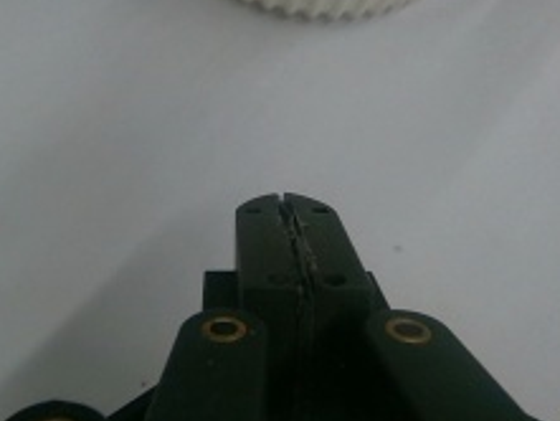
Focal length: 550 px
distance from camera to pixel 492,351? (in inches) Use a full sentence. The distance between the lens and pixel 492,351 is 6.0 inches.
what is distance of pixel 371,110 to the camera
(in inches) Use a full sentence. Measured from the camera, pixel 371,110 is 7.0 inches away.
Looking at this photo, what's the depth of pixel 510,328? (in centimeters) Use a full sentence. Looking through the camera, pixel 510,328 is about 15.6 centimeters away.
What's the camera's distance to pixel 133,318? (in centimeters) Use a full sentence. The depth of pixel 133,318 is 14.3 centimeters.
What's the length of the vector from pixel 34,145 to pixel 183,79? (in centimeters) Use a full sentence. Taking depth into account, pixel 34,145 and pixel 183,79 are 5.0 centimeters apart.
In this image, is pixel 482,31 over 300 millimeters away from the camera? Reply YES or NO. NO.
